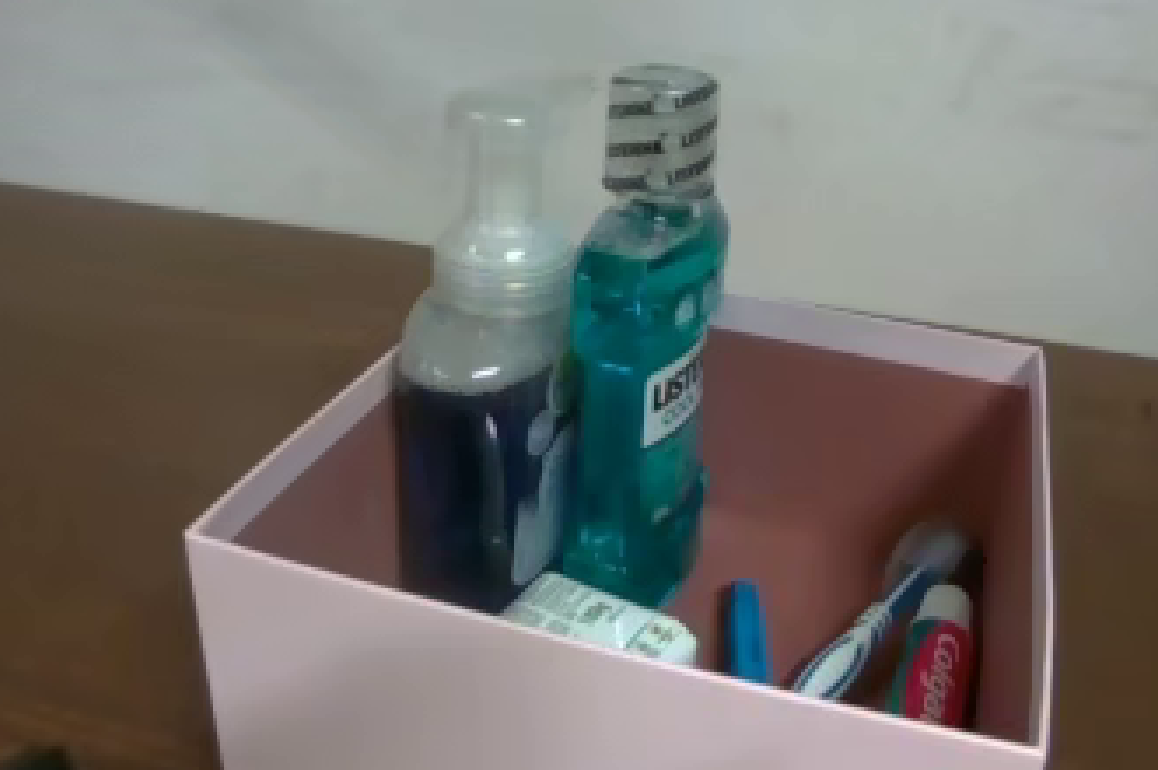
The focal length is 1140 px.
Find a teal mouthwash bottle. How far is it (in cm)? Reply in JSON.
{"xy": [652, 257], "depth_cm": 31.4}
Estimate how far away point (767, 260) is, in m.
0.628
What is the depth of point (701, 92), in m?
0.308
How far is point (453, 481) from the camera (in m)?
0.341
